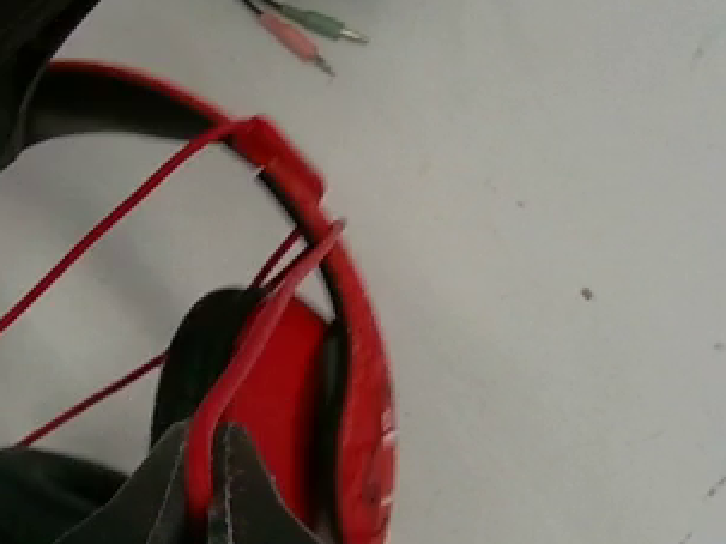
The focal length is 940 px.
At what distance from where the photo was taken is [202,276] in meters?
0.44

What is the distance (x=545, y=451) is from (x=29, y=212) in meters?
0.27

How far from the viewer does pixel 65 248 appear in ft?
1.40

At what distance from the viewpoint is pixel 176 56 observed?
470mm

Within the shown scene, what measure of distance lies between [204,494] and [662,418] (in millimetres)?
410

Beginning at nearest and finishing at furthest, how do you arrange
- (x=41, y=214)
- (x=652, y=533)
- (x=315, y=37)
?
(x=41, y=214) → (x=652, y=533) → (x=315, y=37)

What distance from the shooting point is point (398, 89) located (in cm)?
49.7

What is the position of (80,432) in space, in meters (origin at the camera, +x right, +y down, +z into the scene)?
(-0.126, 0.072, 0.404)

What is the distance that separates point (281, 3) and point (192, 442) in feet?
1.31

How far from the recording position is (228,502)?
10.3 cm

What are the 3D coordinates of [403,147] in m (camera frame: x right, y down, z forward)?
(0.019, -0.062, 0.488)

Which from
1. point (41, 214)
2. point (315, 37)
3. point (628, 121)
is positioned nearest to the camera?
point (41, 214)

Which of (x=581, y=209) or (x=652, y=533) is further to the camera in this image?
(x=581, y=209)

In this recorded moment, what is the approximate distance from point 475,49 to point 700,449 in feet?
0.77

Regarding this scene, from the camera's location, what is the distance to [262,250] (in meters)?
0.45

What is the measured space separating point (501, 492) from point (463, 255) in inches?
4.62

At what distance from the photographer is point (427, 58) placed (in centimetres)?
50.6

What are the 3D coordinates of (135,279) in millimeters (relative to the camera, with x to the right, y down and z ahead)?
(-107, 3, 431)

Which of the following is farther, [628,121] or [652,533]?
[628,121]

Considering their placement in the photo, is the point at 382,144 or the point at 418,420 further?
the point at 382,144

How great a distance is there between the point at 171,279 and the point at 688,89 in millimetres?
303

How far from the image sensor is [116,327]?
0.42m

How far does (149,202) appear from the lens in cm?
44.4
